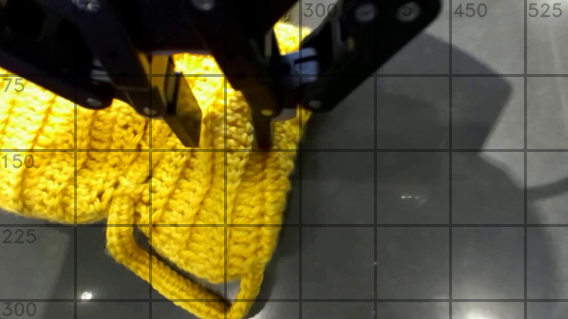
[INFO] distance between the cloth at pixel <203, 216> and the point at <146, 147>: 5.4 cm.
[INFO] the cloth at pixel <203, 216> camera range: 16.8 cm.
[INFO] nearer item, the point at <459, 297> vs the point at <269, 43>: The point at <269, 43>.
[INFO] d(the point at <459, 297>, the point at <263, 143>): 11.6 cm.
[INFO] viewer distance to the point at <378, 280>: 16.3 cm.
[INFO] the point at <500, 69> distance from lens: 16.1 cm.
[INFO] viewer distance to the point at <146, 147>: 18.4 cm.
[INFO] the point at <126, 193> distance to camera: 18.3 cm.
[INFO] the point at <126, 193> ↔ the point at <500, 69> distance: 20.7 cm.
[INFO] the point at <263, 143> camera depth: 15.9 cm.
